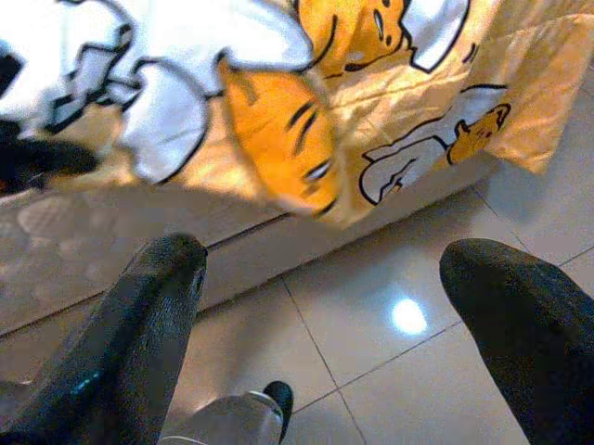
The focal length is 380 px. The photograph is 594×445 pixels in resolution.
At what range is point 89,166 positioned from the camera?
1.191 ft

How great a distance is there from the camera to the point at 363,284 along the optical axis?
0.831 meters

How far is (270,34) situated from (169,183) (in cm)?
17.7

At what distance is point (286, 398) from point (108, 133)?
22.69 inches

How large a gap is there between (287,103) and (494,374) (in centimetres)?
29.4

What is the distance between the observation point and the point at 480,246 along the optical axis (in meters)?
0.091

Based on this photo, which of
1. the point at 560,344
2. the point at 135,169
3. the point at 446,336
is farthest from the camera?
the point at 446,336

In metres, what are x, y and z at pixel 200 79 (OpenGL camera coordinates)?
(-0.086, 0.129, -0.338)

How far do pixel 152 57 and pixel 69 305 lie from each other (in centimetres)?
40.3

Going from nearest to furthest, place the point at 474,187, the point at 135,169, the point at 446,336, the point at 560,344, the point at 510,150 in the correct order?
1. the point at 560,344
2. the point at 135,169
3. the point at 510,150
4. the point at 446,336
5. the point at 474,187

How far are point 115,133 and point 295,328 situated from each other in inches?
22.29

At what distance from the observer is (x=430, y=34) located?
0.410 meters

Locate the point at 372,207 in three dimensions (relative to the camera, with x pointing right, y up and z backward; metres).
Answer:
(0.108, 0.022, -0.541)

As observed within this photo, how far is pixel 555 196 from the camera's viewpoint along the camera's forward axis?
36.08 inches

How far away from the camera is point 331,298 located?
2.687 feet

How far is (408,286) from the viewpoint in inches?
32.51

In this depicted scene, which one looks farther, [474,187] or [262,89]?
[474,187]

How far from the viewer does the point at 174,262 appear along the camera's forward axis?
0.085 m

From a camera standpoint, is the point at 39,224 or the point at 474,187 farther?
the point at 474,187

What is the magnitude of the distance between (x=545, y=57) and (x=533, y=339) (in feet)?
2.035

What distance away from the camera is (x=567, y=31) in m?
0.517

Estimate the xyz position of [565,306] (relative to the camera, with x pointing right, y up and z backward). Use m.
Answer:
(0.047, -0.015, -0.066)

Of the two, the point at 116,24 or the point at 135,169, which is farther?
the point at 135,169
